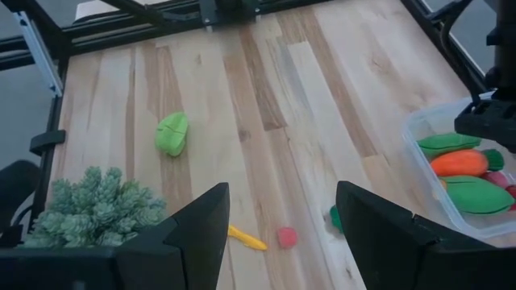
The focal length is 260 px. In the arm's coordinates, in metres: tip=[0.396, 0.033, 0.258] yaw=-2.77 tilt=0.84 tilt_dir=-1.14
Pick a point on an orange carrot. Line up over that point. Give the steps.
Orange carrot: pixel (459, 163)
Spot straight below the gripper: (279, 254)
Offset right in the picture ≈ 0.246 m
Offset up in the picture ≈ 0.109 m
Picture right, in the arm's axes = (cos(yaw), sin(yaw)) = (cos(-2.77), sin(-2.77)) = (-0.932, -0.363)
Picture up, in the arm's axes = (-sin(yaw), cos(yaw)) = (0.363, -0.932)
Move = offset right × picture right + offset up × picture up = 0.246 × (-0.932, -0.363) + 0.109 × (0.363, -0.932) = (-0.190, -0.191) m
New position = tip + move = (0.396, 0.033) + (-0.190, -0.191) = (0.206, -0.158) m
Length of the move = √((-0.190)² + (-0.191)²) = 0.269 m
Already lined up (within 0.02 m)? 0.269 ≥ 0.02, so no
